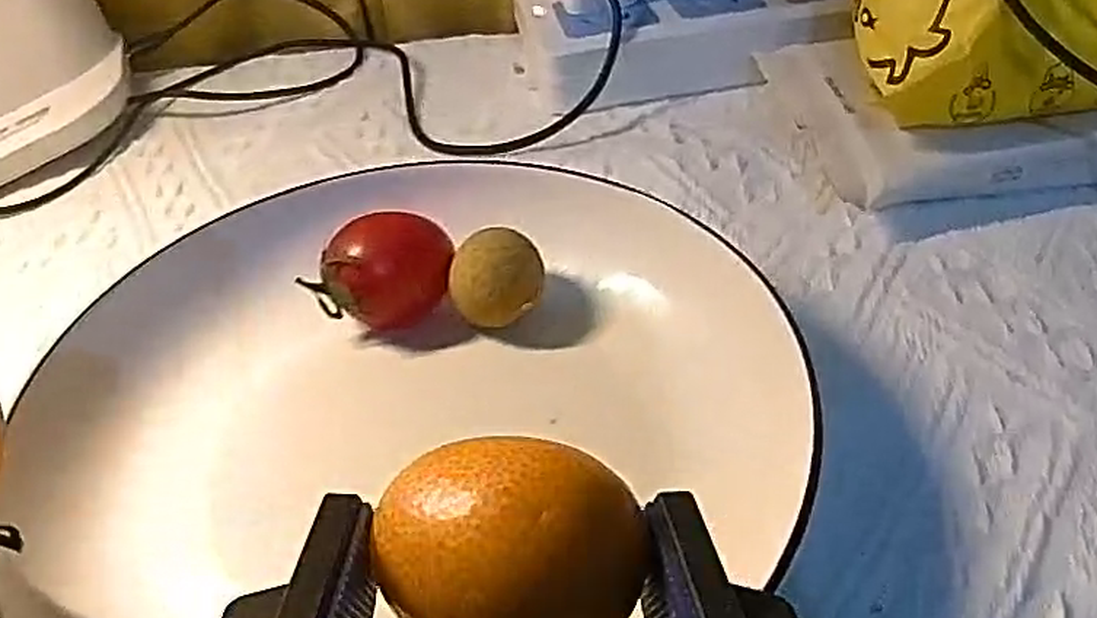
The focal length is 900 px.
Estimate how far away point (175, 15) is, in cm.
38.8
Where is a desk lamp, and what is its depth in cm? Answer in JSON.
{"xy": [19, 67], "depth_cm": 34.5}
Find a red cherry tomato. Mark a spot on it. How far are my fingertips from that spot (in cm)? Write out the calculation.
Where the fingertips would meet: at (515, 528), depth ≈ 12.9 cm
Red cherry tomato: at (391, 258), depth ≈ 22.1 cm
Forward = object depth − fingertip depth = 22.1 − 12.9 = 9.2 cm
Right of the fingertips ≈ -3.0 cm
Down from the fingertips ≈ -4.2 cm
Total distance = √(forward² + right² + down²) = √(9.2² + (-3.0)² + (-4.2)²) = 10.5 cm
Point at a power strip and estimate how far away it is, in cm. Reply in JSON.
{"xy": [700, 28], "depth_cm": 30.4}
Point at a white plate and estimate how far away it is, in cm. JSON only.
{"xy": [181, 436], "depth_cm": 21.0}
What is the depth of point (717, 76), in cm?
31.0
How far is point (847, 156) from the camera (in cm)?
25.1
